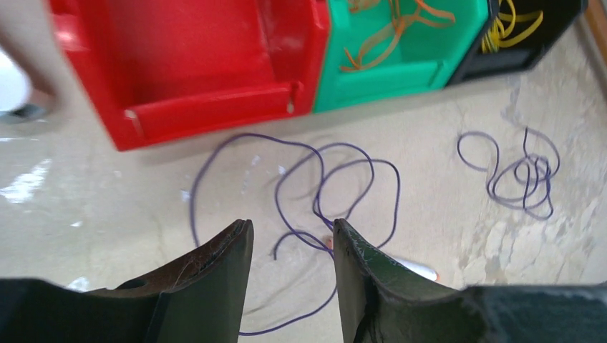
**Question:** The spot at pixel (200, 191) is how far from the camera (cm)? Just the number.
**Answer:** 21.4

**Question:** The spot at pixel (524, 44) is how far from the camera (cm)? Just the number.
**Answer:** 27.7

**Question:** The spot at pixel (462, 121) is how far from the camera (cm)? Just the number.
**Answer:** 30.7

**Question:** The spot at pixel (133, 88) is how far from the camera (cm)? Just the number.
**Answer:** 19.4

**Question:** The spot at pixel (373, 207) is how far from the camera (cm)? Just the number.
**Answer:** 26.9

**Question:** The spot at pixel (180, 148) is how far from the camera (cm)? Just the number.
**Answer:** 20.8

